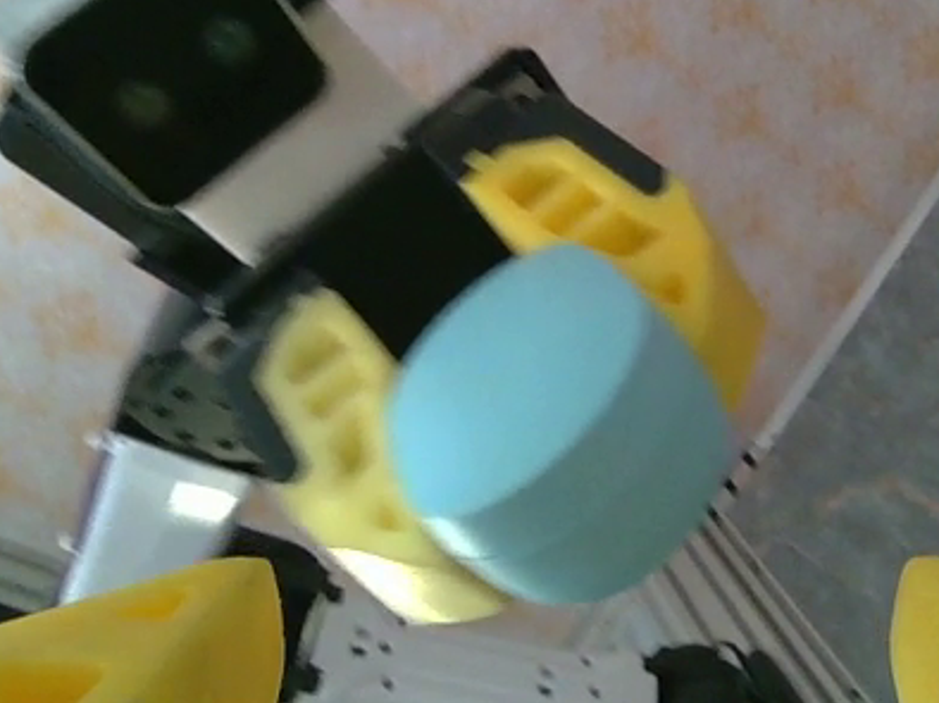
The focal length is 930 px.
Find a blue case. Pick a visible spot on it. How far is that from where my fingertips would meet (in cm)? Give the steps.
Where the fingertips would meet: at (587, 602), depth ≈ 9.3 cm
Blue case: at (566, 427), depth ≈ 10.6 cm
Ahead = object depth - fingertip depth = 10.6 - 9.3 = 1.3 cm
Right of the fingertips ≈ -0.2 cm
Down from the fingertips ≈ -1.5 cm
Distance = √(ahead² + right² + down²) = √(1.3² + (-0.2)² + (-1.5)²) = 2.0 cm
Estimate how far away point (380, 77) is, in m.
0.201
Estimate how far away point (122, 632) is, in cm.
7.4
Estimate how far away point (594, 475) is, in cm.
10.5
